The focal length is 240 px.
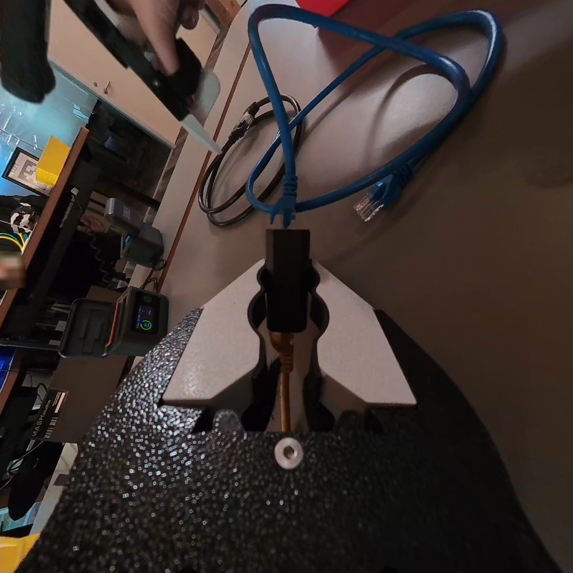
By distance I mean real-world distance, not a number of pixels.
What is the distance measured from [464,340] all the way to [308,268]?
7.7 centimetres

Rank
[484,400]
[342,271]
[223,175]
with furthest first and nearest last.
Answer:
[223,175] > [342,271] > [484,400]

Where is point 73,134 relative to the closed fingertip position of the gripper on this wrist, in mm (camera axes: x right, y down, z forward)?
(-2518, -1789, 2695)

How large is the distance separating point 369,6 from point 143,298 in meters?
0.388

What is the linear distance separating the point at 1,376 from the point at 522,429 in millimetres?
1873

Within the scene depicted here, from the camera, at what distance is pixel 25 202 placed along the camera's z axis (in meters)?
1.331

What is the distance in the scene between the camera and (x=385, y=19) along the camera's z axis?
0.207 meters

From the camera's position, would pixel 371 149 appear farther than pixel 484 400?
Yes

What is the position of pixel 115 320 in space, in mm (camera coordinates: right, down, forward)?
(-205, 41, 287)

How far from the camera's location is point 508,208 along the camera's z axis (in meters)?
0.110

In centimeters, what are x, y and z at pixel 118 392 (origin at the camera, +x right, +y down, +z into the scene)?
(-4.6, 2.9, 6.5)

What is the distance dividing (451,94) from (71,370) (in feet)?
1.890

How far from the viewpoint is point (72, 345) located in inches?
10.80

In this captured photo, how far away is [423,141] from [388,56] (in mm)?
116

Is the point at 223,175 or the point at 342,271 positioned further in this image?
the point at 223,175

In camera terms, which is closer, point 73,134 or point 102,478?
point 102,478

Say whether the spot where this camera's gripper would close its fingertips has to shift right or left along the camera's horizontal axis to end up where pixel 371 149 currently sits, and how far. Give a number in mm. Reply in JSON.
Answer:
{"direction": "right", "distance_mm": 62}

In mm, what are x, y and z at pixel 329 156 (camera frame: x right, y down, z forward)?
(36, -109, 202)

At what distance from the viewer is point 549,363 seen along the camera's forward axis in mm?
88

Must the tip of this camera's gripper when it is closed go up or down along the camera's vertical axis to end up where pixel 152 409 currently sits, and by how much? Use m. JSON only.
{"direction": "down", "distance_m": 0.047}

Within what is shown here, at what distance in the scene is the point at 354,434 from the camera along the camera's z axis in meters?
0.053

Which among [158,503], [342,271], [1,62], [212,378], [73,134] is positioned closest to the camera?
[158,503]

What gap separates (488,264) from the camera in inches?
4.29

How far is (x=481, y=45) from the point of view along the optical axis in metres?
0.142

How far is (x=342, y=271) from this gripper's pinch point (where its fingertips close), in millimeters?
38

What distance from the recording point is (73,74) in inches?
106.70

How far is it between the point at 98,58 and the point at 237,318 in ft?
14.890
